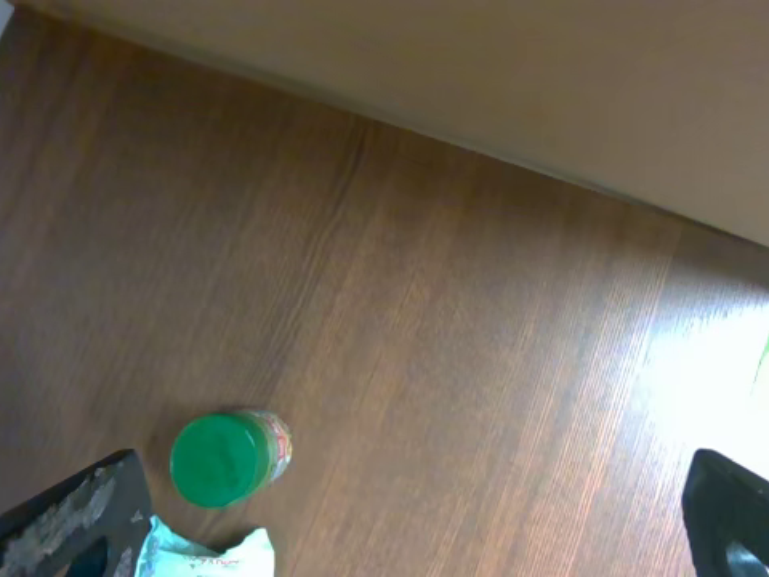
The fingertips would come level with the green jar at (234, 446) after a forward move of 219 millimeters.
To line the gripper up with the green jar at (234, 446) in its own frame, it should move 135 millimeters to the left and 188 millimeters down.
